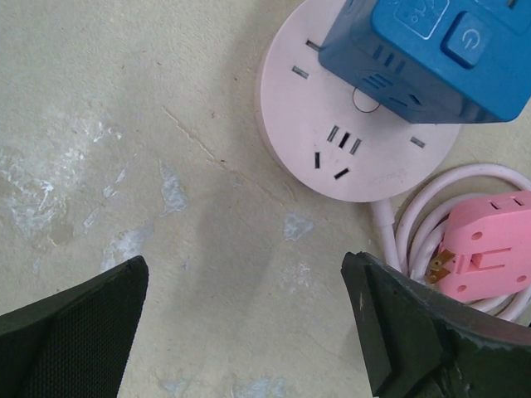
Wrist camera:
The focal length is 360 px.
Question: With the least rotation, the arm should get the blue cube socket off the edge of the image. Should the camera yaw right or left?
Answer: Left.

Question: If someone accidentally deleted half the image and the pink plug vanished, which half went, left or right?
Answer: Right.

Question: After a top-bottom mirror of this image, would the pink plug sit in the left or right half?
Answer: Right.

